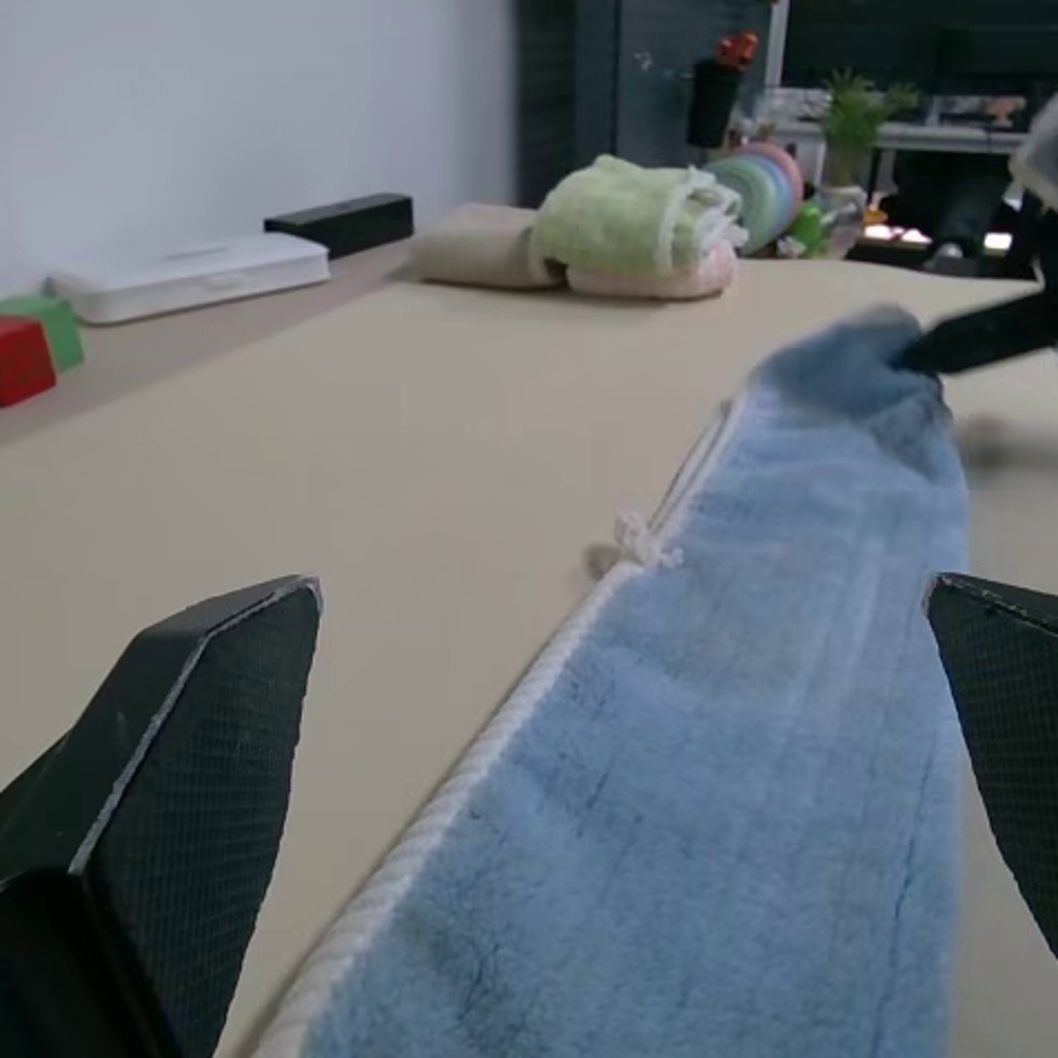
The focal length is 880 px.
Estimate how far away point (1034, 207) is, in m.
0.359
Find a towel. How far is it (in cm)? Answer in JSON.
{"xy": [619, 216], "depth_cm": 64.4}
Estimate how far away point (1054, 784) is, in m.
0.077
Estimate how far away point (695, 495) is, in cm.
35.8
